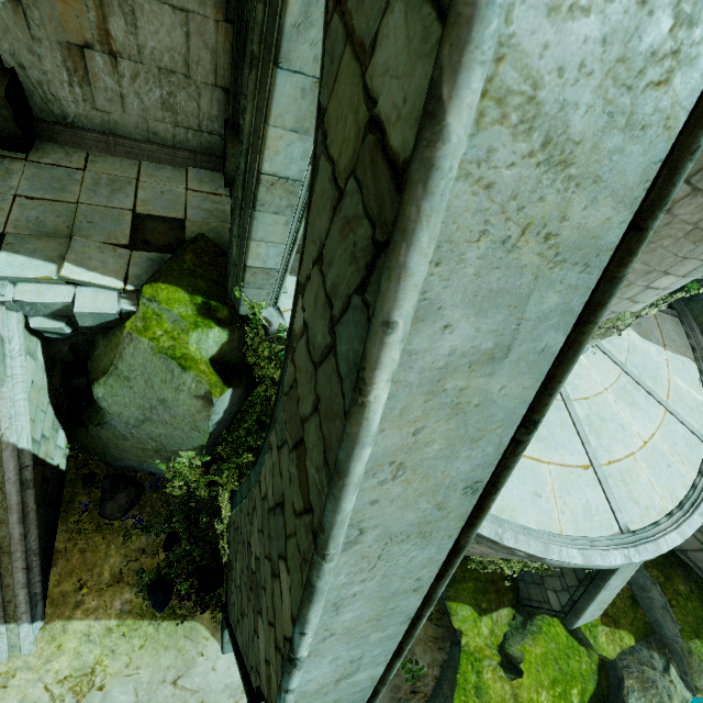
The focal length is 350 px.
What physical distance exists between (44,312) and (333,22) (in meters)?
6.09

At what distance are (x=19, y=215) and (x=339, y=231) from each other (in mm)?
6751

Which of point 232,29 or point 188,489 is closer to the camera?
point 232,29

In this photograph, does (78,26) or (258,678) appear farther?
(78,26)

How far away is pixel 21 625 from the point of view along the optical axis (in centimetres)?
568

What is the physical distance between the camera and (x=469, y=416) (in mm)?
1224

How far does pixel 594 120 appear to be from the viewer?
2.64 ft

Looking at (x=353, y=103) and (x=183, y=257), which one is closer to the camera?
(x=353, y=103)

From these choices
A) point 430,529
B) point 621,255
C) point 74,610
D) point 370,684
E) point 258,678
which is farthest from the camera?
point 74,610

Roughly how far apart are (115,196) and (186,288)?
2324 millimetres

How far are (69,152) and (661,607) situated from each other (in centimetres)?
1531

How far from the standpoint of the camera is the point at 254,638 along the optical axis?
3141 millimetres

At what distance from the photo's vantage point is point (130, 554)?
671 centimetres

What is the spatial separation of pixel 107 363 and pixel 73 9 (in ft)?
16.5

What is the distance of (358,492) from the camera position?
48.5 inches

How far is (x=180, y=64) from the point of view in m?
5.70

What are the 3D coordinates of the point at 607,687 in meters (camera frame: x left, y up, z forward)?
(-5.70, -7.46, 7.81)

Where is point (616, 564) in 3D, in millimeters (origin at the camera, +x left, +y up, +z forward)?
(-4658, -3732, 6172)

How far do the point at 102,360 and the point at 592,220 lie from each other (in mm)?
6680

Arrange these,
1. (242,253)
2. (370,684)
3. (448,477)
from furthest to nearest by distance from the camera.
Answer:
(242,253) > (370,684) > (448,477)

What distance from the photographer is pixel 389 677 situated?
2344 millimetres

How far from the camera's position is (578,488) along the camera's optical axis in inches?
271

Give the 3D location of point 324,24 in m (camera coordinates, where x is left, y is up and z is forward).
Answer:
(0.12, 1.46, 1.58)
